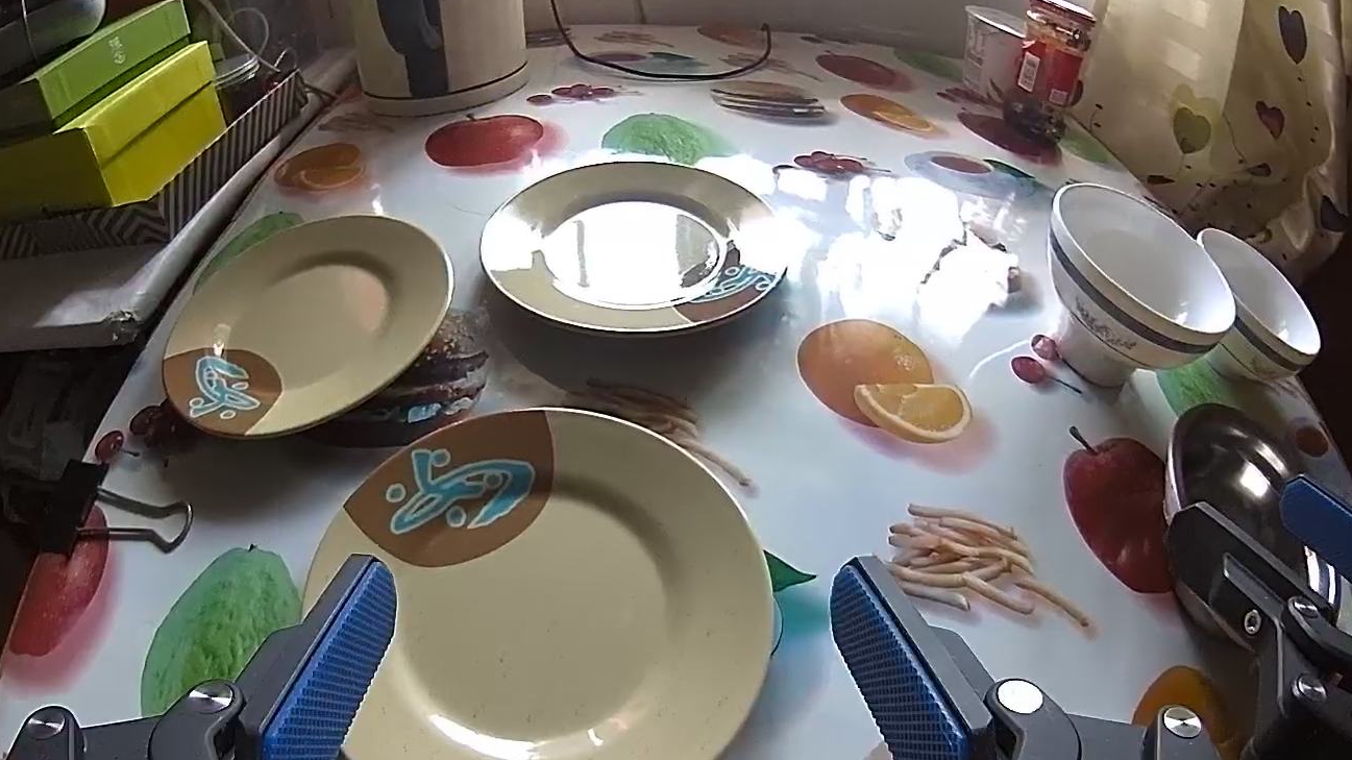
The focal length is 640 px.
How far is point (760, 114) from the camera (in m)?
0.441
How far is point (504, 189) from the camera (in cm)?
36.6
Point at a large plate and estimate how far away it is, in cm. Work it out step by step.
Position in the image: (620, 246)
Opposite edges: (482, 242), (783, 251)
Span in the image = sqrt((783 - 482)**2 + (251 - 242)**2) = 301 px
Actual span ~ 14.5 cm
Depth = focal length * actual span / span in the image = 640 * 14.5 / 301 = 30.8 cm
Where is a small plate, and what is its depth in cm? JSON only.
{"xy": [301, 326], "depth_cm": 27.9}
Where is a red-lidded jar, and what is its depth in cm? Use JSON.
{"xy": [1060, 29], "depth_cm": 37.1}
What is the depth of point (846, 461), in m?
0.234
